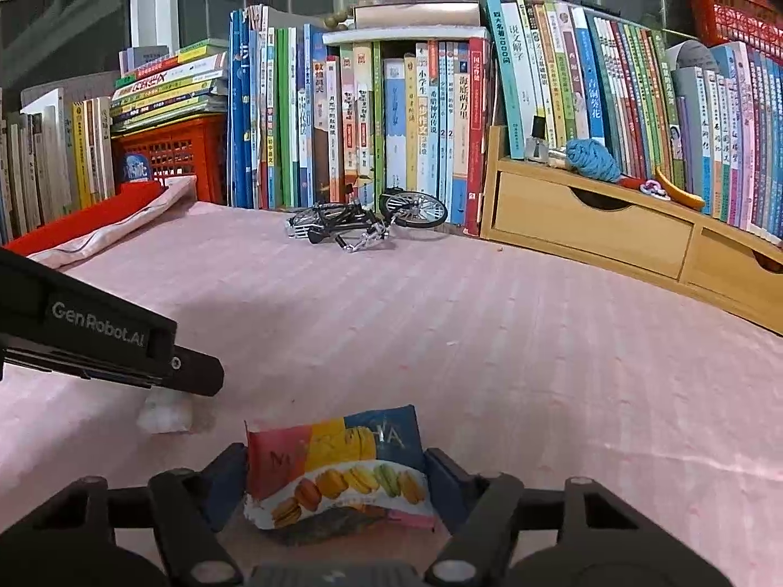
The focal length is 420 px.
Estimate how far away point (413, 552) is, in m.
0.136
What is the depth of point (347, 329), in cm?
27.1
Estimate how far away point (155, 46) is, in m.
0.659
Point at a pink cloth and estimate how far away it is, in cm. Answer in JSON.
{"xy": [545, 369], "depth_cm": 23.0}
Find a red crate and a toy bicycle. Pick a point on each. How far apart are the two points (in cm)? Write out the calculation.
Red crate: pixel (193, 146), depth ~ 51.9 cm
Toy bicycle: pixel (406, 208), depth ~ 40.1 cm
Offset across the image ~ 31.5 cm
Depth offset = 51.9 - 40.1 = 11.8 cm
Total distance = sqrt(offset across the image**2 + depth offset**2) = sqrt(31.5**2 + 11.8**2) = 33.6 cm
